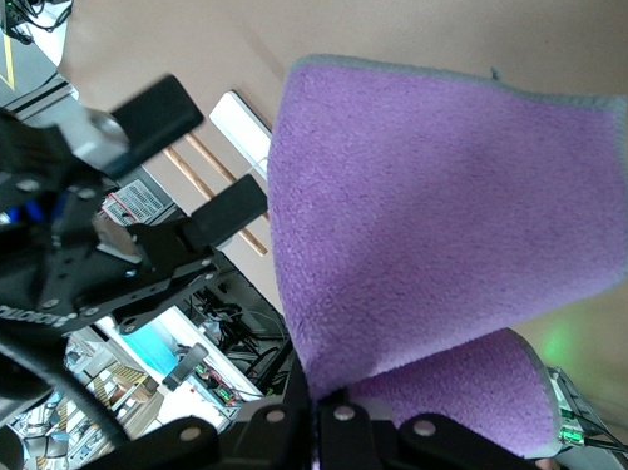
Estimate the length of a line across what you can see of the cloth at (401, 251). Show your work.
Physical size ≈ 11.3 cm
Edge pixels: (272, 232), (616, 283)
Size in pixels = sqrt((616 - 272)^2 + (283 - 232)^2) = 348 px
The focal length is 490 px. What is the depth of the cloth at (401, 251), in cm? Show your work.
Depth = focal length * physical size / size in pixels = 490 * 11.3 / 348 = 15.9 cm
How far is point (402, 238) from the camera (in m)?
0.155
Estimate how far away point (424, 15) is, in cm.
49.3
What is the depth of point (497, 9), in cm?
44.6
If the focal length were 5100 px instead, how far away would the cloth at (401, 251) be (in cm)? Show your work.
Depth = focal length * physical size / size in pixels = 5100 * 11.3 / 348 = 165.6 cm
